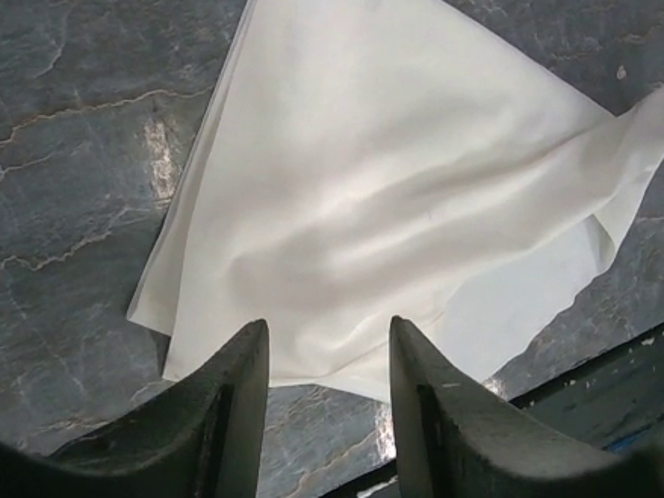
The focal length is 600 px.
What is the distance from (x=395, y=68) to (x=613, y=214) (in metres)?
0.149

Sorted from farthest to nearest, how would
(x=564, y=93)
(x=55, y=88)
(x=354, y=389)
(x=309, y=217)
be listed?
1. (x=564, y=93)
2. (x=354, y=389)
3. (x=309, y=217)
4. (x=55, y=88)

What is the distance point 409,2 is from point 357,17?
2.3 centimetres

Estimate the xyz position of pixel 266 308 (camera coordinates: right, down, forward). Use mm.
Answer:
(-22, 20, 205)

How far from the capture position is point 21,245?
160mm

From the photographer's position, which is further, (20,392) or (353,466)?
(353,466)

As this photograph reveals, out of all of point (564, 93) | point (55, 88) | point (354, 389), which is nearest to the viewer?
point (55, 88)

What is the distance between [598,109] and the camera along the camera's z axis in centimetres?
28.1

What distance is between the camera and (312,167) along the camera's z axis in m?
0.203

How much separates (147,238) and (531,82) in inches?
6.70

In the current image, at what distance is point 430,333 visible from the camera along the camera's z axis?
24.8cm

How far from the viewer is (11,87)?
5.96 inches

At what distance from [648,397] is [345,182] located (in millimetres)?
270

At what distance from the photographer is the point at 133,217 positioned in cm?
17.5

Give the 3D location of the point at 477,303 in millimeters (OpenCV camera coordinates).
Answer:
(64, 24, 262)

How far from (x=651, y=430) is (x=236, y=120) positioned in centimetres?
33.1

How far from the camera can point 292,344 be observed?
213 mm

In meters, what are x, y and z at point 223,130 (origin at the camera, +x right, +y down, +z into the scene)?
(-0.034, -0.036, 0.184)

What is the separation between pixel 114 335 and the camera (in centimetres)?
17.8

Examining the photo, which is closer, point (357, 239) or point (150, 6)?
point (150, 6)

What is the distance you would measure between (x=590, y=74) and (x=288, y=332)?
0.611 ft

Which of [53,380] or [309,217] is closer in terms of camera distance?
[53,380]

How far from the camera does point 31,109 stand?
0.508ft
